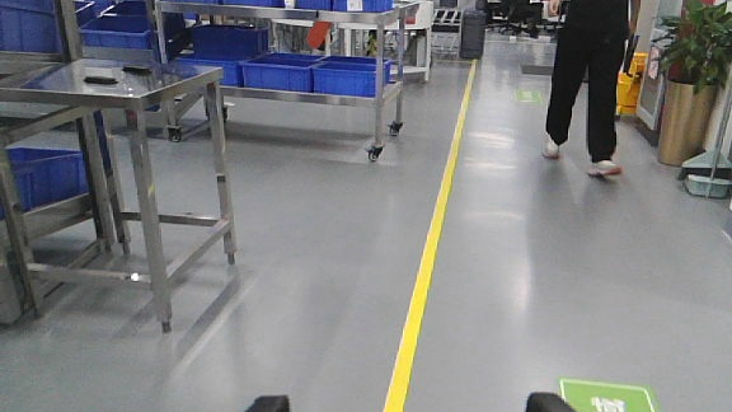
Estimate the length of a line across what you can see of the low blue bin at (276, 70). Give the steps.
Actual size ≈ 47.4 cm
Opposite edges: (241, 67), (312, 74)
Size in the image = √((312 - 241)² + (74 - 67)²) = 71 px
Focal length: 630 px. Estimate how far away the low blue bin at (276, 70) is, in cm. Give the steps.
Depth = focal length × actual size / size in the image = 630 × 47.4 / 71 = 420.6 cm
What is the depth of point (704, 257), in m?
2.904
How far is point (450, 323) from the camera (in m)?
2.256
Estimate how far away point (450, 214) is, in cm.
327.9
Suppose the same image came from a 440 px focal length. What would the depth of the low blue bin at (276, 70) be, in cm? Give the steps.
Depth = focal length × actual size / size in the image = 440 × 47.4 / 71 = 293.7 cm
